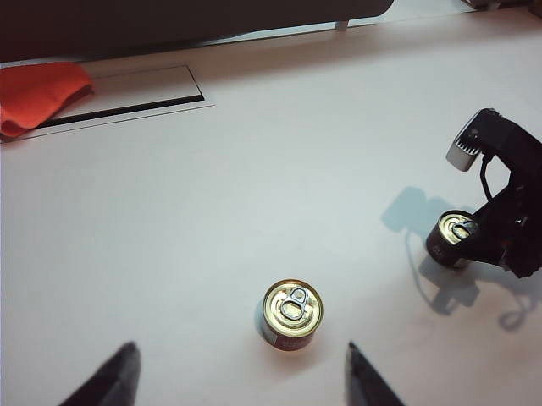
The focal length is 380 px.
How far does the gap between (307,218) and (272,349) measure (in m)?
0.161

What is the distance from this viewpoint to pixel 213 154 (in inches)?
20.21

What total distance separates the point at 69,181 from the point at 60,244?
0.090m

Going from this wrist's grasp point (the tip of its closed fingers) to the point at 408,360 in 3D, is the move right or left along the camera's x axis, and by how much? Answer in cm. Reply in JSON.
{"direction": "right", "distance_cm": 13.2}

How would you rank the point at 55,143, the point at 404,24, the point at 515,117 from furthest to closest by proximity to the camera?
the point at 404,24 > the point at 515,117 > the point at 55,143

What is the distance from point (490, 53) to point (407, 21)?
178 mm

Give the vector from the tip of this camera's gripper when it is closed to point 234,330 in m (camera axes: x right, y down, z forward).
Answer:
(-0.033, 0.083, 0.272)

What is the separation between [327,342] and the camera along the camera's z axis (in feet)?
1.209

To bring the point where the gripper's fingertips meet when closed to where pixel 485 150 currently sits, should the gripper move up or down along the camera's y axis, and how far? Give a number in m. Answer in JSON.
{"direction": "up", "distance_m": 0.084}

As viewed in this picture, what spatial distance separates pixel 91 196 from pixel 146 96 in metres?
0.200

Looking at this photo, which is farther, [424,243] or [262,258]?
[424,243]

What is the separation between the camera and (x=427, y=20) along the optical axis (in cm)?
82.5

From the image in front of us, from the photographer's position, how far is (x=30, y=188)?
0.449 meters

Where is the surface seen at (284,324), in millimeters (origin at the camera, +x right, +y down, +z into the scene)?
(6, 104, 331)

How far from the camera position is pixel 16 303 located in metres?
0.363

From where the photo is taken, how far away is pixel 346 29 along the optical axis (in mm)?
767

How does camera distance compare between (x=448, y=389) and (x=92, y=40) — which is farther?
(x=92, y=40)

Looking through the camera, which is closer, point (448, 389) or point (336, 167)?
point (448, 389)

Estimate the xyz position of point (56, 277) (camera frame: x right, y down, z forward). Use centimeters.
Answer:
(-22.0, 7.3, 38.4)

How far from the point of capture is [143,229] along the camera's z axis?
0.429m

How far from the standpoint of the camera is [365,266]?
426 millimetres

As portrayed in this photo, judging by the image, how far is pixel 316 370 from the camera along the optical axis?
35.2 centimetres

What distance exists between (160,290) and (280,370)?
141mm

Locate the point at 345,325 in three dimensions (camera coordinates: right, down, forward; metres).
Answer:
(0.067, 0.120, 0.381)

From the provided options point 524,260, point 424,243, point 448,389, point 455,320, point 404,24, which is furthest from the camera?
point 404,24

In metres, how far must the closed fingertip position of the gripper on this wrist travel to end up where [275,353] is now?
0.281

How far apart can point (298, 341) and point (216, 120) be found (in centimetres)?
34.3
